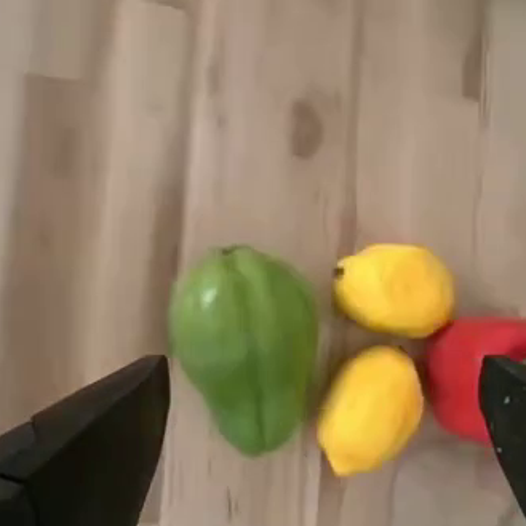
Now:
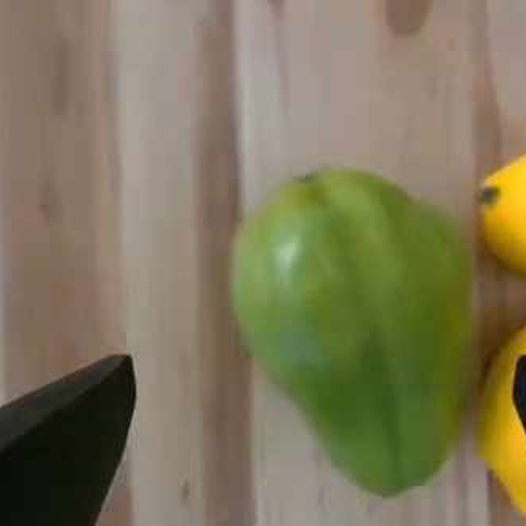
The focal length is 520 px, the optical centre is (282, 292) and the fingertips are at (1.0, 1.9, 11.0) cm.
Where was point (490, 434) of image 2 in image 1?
[322, 421]
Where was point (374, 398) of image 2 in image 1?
[252, 394]
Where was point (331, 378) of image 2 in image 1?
[226, 377]
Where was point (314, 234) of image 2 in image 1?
[225, 287]
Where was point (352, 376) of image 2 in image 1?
[239, 378]
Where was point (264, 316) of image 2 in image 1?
[190, 334]
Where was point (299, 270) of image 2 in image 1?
[215, 308]
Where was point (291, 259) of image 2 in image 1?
[211, 300]
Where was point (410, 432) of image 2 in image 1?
[271, 411]
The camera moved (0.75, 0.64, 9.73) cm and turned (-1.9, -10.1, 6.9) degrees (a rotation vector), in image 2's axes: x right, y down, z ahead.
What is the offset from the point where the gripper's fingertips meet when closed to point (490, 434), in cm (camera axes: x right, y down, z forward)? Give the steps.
Same point in image 1: (322, 421)
Lens distortion: small
Without the rotation = (322, 421) rotated by (1.9, 10.1, -6.9) degrees = (430, 395)
Disparity in x = 430 - 490 = -60 px
Pixels from centre = 430 - 282 = 148 px
Depth = (focal length · move right - pixels from centre · move ahead) / disparity = (520 · 0.75 - 148 · 9.73) / (-60) = (390 - 1440.04) / (-60) = -1050.04 / (-60) = 17.5 cm
Right of the camera = (x - centre x) · depth / focal length = (490 - 282) · 17.5 / 520 = 7.0 cm
Down from the camera = (y - centre y) · depth / focal length = (434 - 292) · 17.5 / 520 = 4.8 cm
From the fingertips = (right, down, depth) - fingertips = (7.0, 4.8, 17.5) - (1.0, 1.9, 11.0) = (6.0, 2.9, 6.5) cm
Between the fingers? no
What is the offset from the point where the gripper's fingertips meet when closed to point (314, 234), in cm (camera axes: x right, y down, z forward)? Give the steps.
Same point in image 1: (225, 287)
Lens distortion: small
Without the rotation = (225, 287) rotated by (1.9, 10.1, -6.9) degrees = (315, 271)
Disparity in y = 271 - 234 = 37 px
Pixels from centre = 271 - 292 = -21 px
Depth = (focal length · move down - pixels from centre · move ahead) / disparity = (520 · 0.64 - (-21) · 9.73) / 37 = (332.8 - (-204.33)) / 37 = 537.13 / 37 = 14.5 cm
Right of the camera = (x - centre x) · depth / focal length = (314 - 282) · 14.5 / 520 = 0.9 cm
Down from the camera = (y - centre y) · depth / focal length = (234 - 292) · 14.5 / 520 = -1.6 cm
From the fingertips = (right, down, depth) - fingertips = (0.9, -1.6, 14.5) - (1.0, 1.9, 11.0) = (-0.1, -3.5, 3.5) cm
Between the fingers? no
